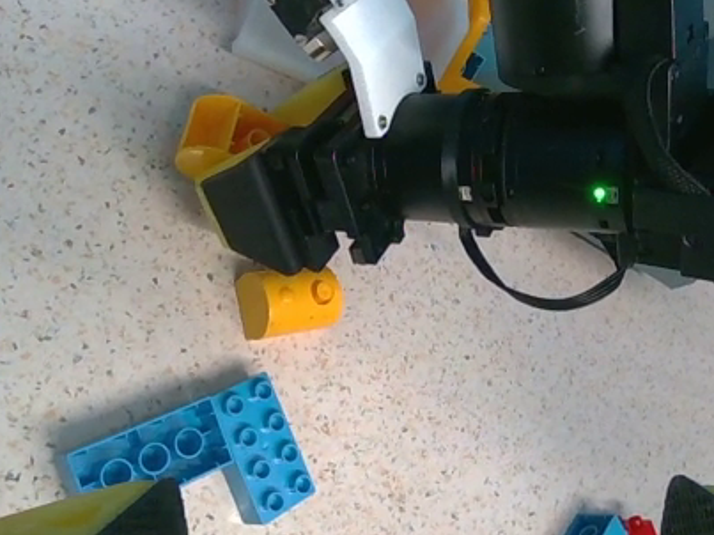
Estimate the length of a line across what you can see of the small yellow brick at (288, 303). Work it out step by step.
True size: about 5.1 cm
Opposite edges: (238, 305), (341, 302)
Size in the image = sqrt((341 - 238)^2 + (305 - 302)^2) = 103 px
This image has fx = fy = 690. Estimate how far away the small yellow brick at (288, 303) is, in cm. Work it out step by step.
Distance from the camera = focal length * true size / size in the image = 690 * 5.1 / 103 = 34.2 cm
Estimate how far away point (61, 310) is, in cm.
29.8
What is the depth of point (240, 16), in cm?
37.3
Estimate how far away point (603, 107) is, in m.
0.248
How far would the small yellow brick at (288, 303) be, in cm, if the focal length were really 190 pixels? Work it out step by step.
Distance from the camera = focal length * true size / size in the image = 190 * 5.1 / 103 = 9.4 cm
